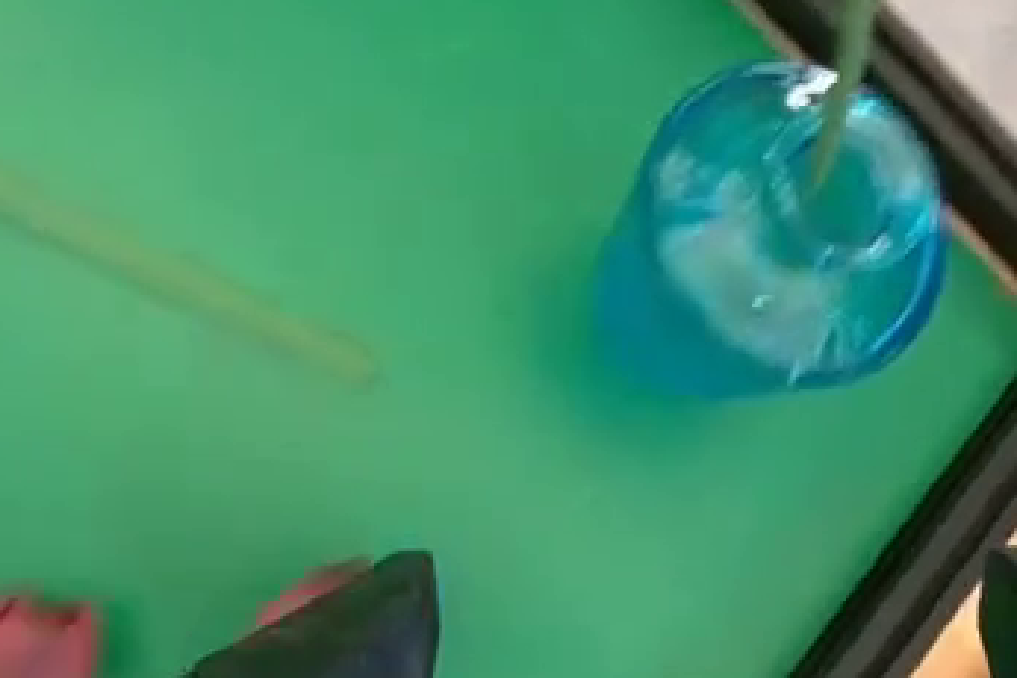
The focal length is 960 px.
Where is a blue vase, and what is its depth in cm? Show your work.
Location: (773, 231)
Opposite edges: (769, 63), (769, 393)
Size in the image = 393 - 63 = 330 px
Actual size ≈ 7.2 cm
Depth = focal length × actual size / size in the image = 960 × 7.2 / 330 = 20.9 cm
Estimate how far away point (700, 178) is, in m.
0.201
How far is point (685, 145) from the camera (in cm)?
20.2
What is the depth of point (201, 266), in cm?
24.3
